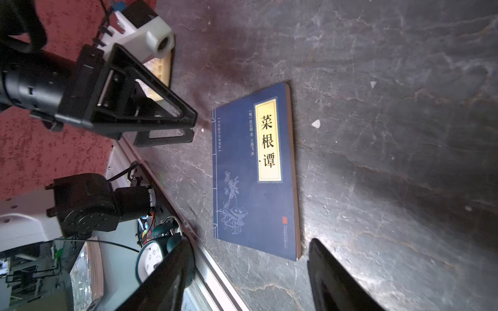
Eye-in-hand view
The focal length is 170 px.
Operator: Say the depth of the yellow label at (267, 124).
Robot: approx. 0.219 meters
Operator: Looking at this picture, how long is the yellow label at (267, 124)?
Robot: approx. 0.092 meters
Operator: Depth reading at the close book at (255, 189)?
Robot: approx. 0.225 meters
